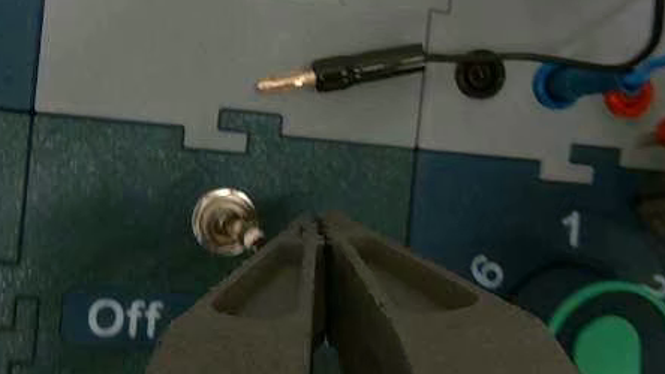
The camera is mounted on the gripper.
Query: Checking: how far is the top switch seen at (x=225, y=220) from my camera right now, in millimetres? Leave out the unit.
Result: 174
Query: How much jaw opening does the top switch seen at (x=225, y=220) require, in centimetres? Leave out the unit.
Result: 1.8
